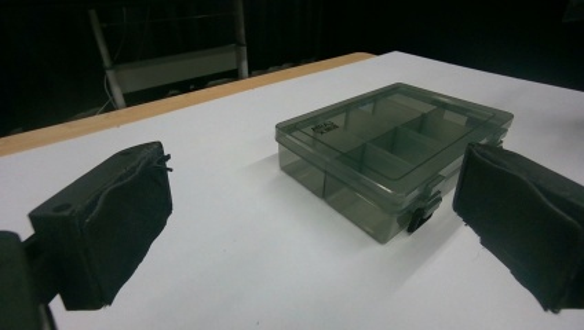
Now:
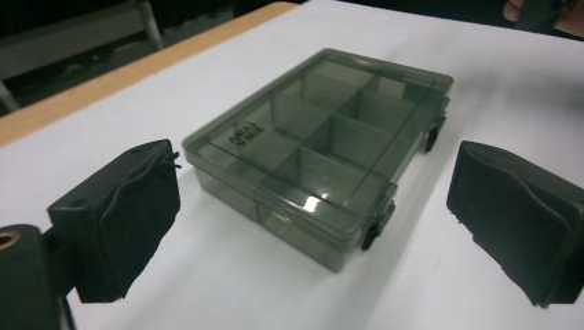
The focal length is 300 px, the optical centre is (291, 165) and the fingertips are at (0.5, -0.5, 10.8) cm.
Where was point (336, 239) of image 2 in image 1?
[387, 202]
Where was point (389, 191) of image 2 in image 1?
[436, 180]
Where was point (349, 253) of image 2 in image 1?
[396, 226]
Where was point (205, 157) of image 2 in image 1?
[293, 136]
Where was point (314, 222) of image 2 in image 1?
[371, 186]
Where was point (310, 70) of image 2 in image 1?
[383, 97]
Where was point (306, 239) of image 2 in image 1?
[362, 213]
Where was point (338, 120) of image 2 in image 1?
[401, 131]
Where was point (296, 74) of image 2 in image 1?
[371, 97]
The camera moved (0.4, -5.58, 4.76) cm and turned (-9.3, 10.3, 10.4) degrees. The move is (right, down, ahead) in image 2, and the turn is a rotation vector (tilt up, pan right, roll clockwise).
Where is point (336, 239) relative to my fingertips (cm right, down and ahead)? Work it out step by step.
In image 1: (387, 202)
Lens distortion: small
With the camera's turn undone = (387, 202) rotated by (9.3, -10.3, -10.4) degrees = (331, 140)
Shift in y = 140 - 239 = -99 px
Pixels from centre = 140 - 165 = -25 px
Depth = (focal length * move down - pixels from centre * move ahead) / shift = (300 * (-5.58) - (-25) * 4.76) / (-99) = (-1674 - (-119)) / (-99) = -1555 / (-99) = 15.7 cm
Right of the camera = (x - centre x) * depth / focal length = (336 - 291) * 15.7 / 300 = 2.4 cm
Down from the camera = (y - centre y) * depth / focal length = (239 - 165) * 15.7 / 300 = 3.9 cm
From the fingertips = (right, down, depth) - fingertips = (2.4, 3.9, 15.7) - (0.5, -0.5, 10.8) = (1.9, 4.4, 4.9) cm
Between the fingers? no
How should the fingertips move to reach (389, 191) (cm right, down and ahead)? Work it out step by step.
In image 1: (436, 180)
Lens distortion: small
With the camera's turn undone = (436, 180) rotated by (9.3, -10.3, -10.4) degrees = (372, 112)
Shift in y = 112 - 191 = -79 px
Pixels from centre = 112 - 165 = -53 px
Depth = (focal length * move down - pixels from centre * move ahead) / shift = (300 * (-5.58) - (-53) * 4.76) / (-79) = (-1674 - (-252.28)) / (-79) = -1421.72 / (-79) = 18.0 cm
Right of the camera = (x - centre x) * depth / focal length = (389 - 291) * 18.0 / 300 = 5.9 cm
Down from the camera = (y - centre y) * depth / focal length = (191 - 165) * 18.0 / 300 = 1.6 cm
From the fingertips = (right, down, depth) - fingertips = (5.9, 1.6, 18.0) - (0.5, -0.5, 10.8) = (5.4, 2.1, 7.2) cm
Between the fingers? no
